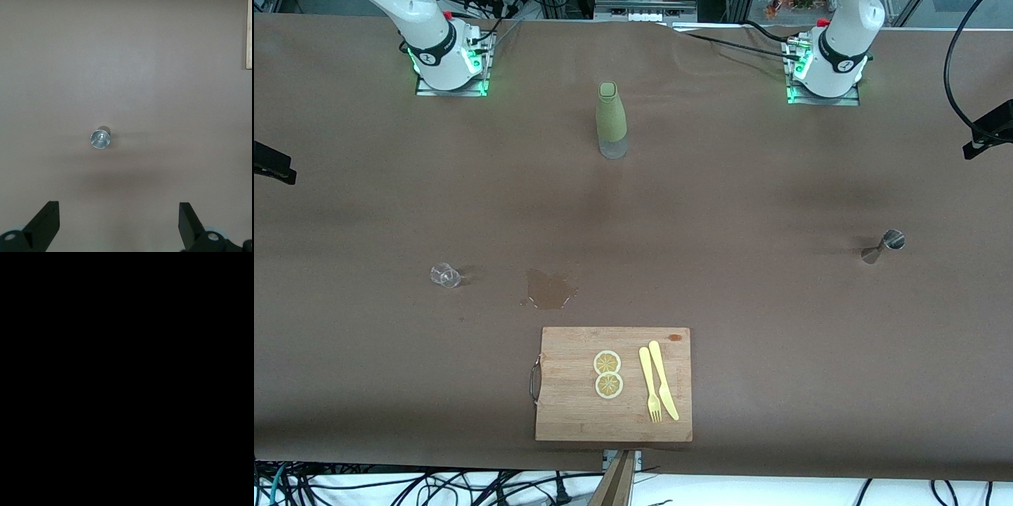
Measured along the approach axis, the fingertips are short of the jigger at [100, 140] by 0.351 metres.
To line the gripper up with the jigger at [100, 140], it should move 0.072 metres to the left and 0.002 metres up.
